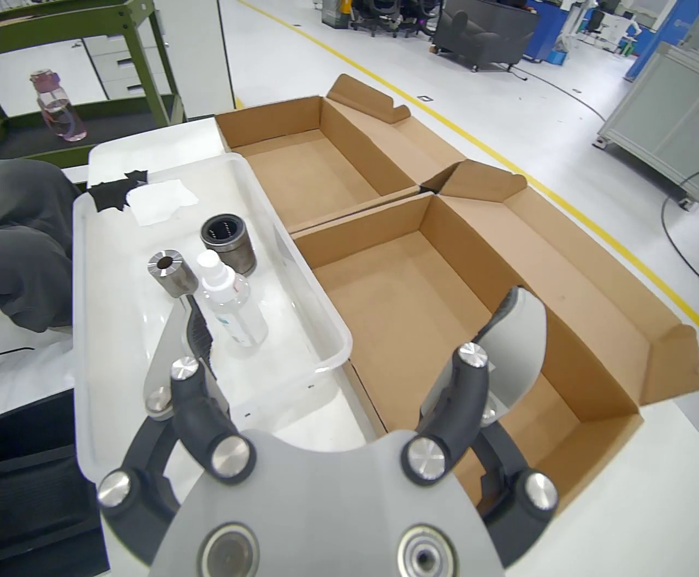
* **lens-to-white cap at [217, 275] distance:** 8 inches
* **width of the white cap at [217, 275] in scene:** 1 inch
